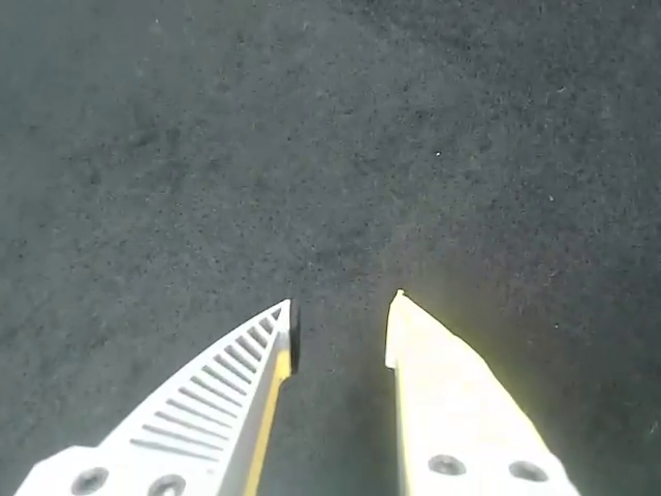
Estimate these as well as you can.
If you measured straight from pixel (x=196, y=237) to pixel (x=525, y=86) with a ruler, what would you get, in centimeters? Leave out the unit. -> 14.2
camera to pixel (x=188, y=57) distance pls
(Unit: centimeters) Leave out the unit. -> 19.3
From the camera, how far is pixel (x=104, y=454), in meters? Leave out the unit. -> 0.076
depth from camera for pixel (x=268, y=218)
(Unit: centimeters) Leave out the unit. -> 17.9
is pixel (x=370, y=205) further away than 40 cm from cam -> no
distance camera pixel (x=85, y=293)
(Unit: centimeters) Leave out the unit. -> 17.4
